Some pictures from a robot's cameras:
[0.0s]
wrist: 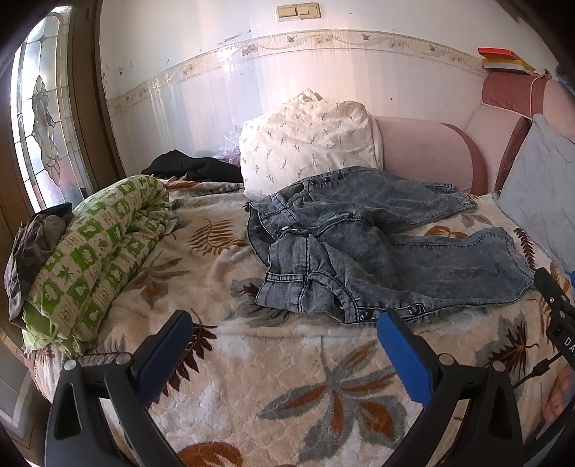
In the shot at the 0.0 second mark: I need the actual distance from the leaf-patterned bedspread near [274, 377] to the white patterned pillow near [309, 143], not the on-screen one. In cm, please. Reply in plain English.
Straight line: 50.1 centimetres.

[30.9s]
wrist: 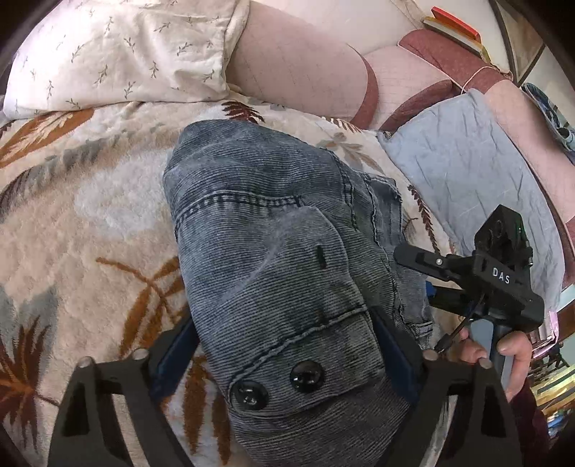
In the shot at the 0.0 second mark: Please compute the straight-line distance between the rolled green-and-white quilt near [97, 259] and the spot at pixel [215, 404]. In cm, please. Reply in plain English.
It's about 28.5 centimetres.

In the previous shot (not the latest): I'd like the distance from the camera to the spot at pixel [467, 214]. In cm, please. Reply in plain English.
42.5 centimetres from the camera.

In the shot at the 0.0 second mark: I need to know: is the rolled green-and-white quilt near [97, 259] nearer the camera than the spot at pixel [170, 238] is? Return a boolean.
true

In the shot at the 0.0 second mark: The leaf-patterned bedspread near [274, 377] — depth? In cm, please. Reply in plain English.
21.0 centimetres from the camera.

